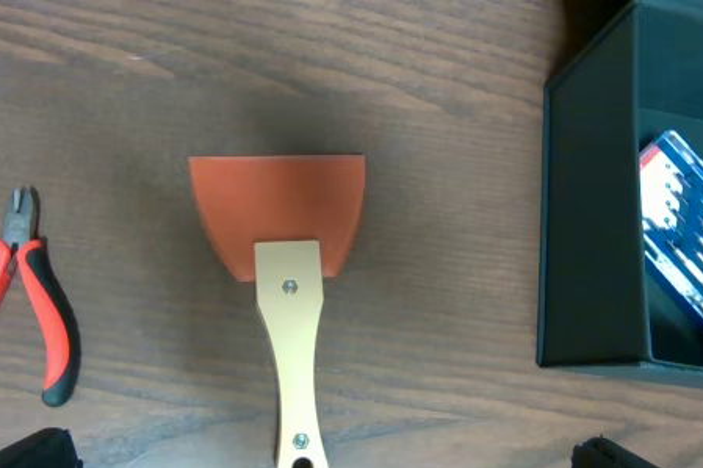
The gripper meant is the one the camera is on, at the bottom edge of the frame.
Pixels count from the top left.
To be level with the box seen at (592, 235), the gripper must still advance 170 mm.
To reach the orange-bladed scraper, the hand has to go left.
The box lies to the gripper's right.
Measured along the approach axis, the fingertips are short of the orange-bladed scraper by 156 mm.
